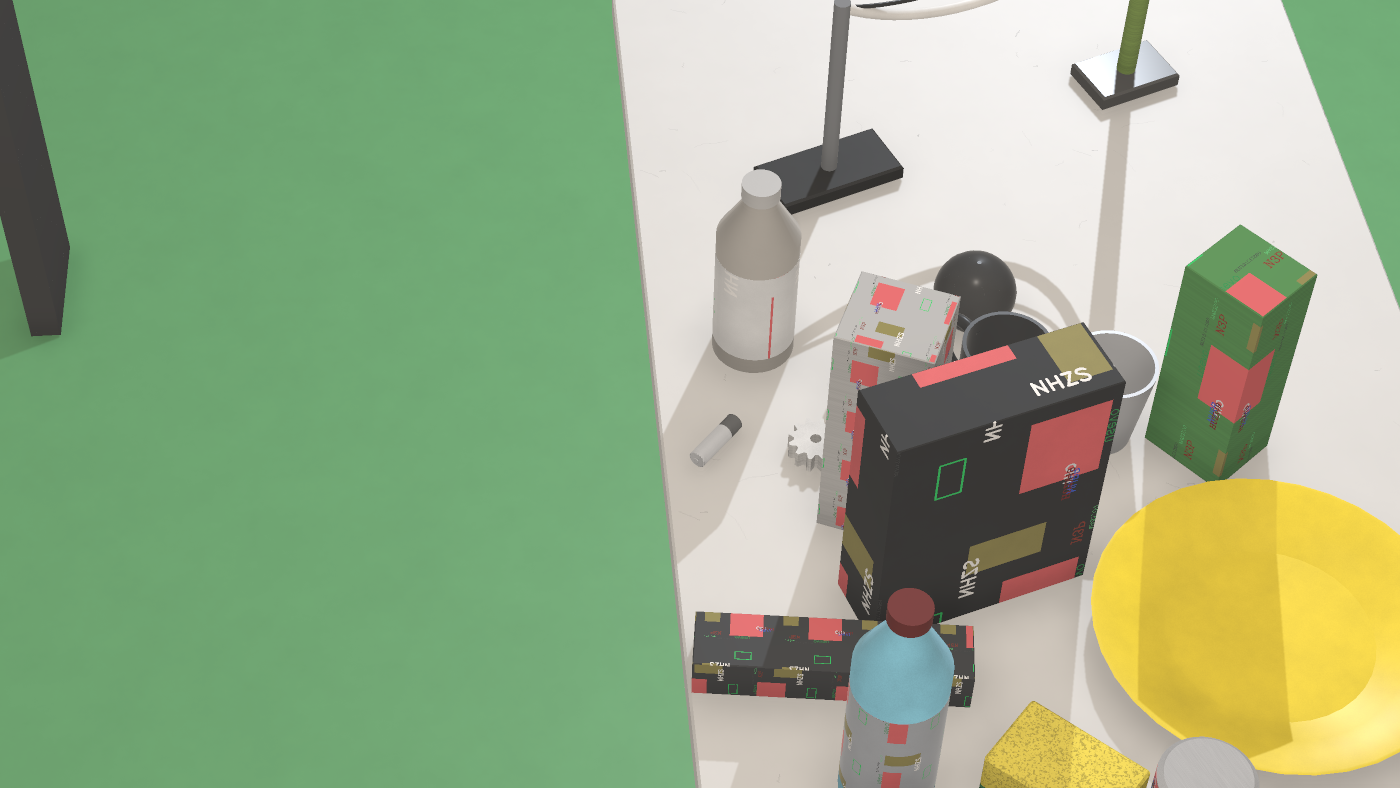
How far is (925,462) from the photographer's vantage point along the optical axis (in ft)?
5.501

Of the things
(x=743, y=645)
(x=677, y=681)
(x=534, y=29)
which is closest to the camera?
(x=743, y=645)

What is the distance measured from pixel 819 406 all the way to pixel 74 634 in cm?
126.2

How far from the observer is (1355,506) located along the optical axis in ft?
6.188

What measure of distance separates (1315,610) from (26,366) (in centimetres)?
187.0

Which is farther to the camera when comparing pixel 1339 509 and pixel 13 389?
pixel 13 389

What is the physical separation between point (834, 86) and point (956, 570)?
0.469 meters

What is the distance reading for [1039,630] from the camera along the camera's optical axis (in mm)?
1830

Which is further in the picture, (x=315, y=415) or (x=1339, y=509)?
(x=315, y=415)

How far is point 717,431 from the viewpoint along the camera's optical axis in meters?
1.932

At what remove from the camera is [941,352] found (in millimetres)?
1742

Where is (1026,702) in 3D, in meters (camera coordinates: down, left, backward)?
(0.220, -0.233, -1.787)

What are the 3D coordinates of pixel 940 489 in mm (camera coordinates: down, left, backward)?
(65, -164, -1707)

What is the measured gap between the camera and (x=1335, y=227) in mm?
2118

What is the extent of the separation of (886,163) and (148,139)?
1.613 metres

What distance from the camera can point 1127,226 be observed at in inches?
83.17

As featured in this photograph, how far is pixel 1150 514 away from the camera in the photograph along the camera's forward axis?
1.878m
